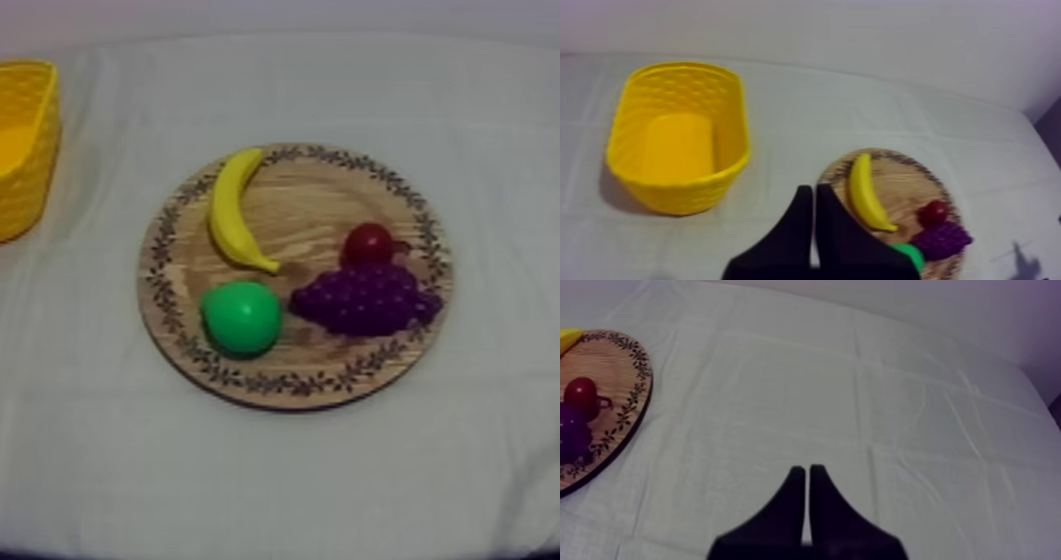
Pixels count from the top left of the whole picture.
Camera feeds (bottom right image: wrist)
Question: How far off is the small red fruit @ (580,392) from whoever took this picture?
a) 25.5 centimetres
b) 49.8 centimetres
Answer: a)

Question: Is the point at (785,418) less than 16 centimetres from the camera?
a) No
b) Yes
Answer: a)

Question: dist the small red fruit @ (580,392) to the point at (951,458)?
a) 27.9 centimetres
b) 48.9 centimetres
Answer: b)

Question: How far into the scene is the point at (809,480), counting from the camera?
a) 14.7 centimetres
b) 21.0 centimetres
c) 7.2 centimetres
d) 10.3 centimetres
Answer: d)

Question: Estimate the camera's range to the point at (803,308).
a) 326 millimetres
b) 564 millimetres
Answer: b)

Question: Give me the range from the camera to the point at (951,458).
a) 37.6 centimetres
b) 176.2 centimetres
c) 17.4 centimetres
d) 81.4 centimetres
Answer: a)

